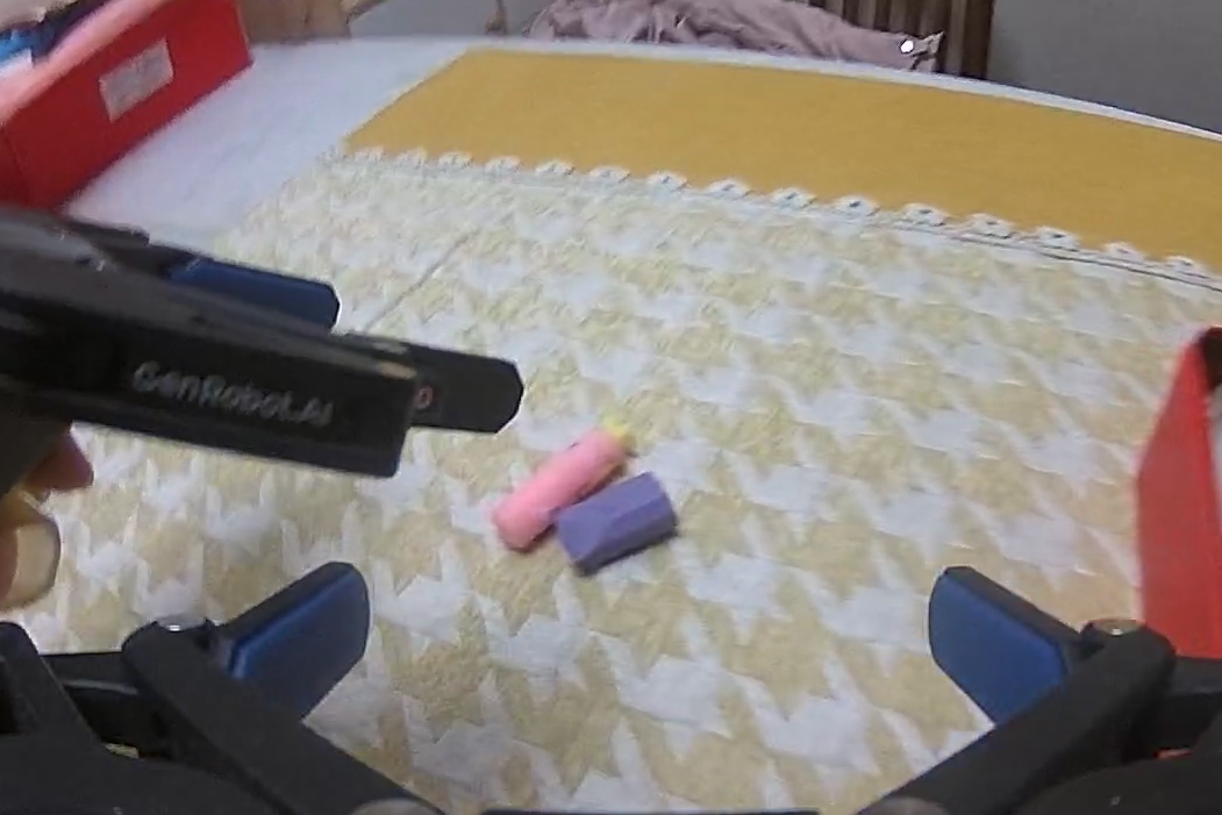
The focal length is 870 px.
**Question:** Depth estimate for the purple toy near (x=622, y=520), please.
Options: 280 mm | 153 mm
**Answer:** 280 mm

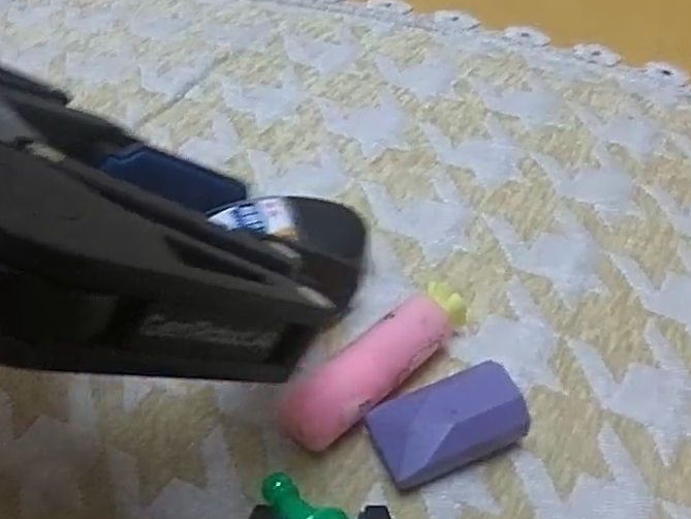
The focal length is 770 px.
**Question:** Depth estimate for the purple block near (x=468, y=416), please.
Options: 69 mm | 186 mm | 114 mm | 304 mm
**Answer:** 186 mm

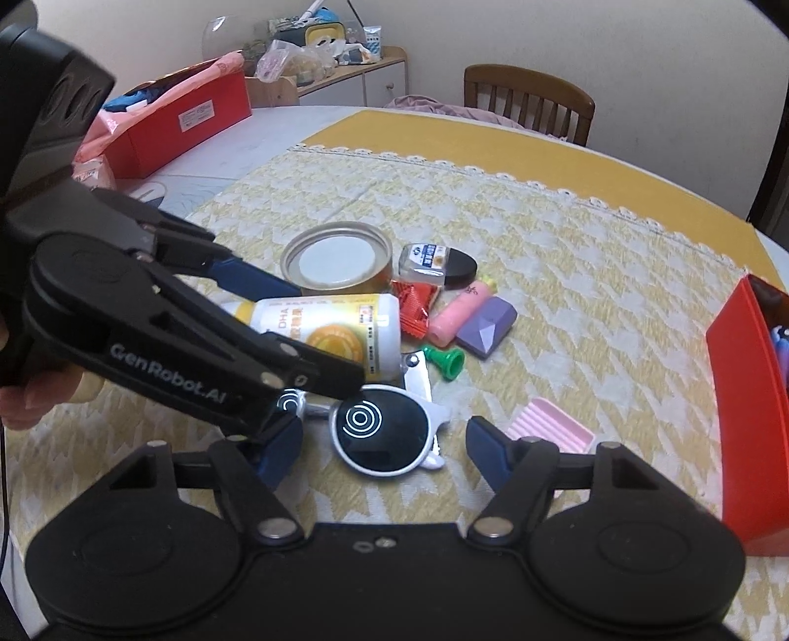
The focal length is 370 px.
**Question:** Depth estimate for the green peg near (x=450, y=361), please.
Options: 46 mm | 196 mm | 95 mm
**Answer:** 196 mm

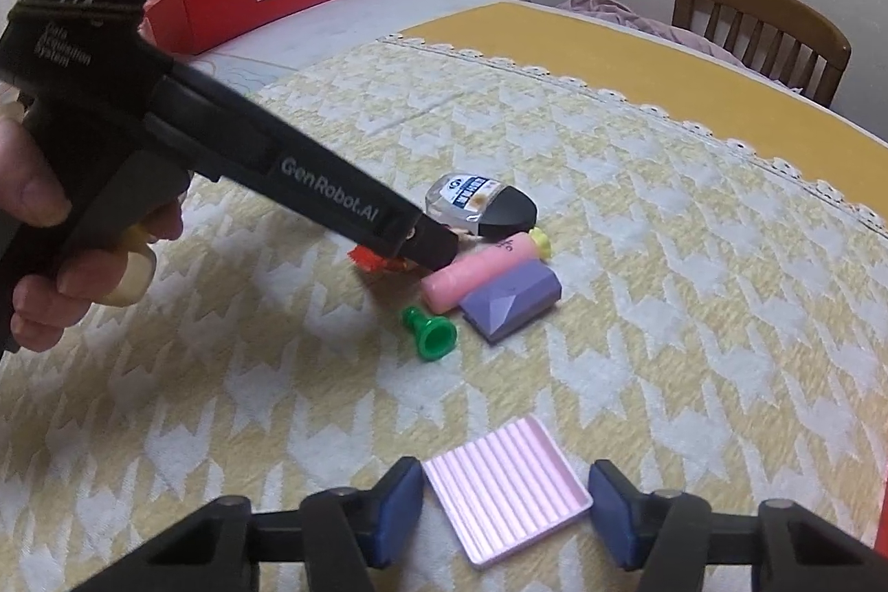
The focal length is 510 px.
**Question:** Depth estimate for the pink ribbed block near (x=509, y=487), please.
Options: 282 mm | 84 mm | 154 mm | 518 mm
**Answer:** 154 mm

